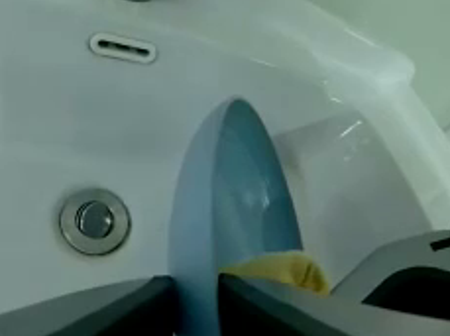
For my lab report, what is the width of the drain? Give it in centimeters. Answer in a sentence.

I'd put it at 6.1cm.

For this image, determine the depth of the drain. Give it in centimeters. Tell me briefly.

Looks like 25.5cm.

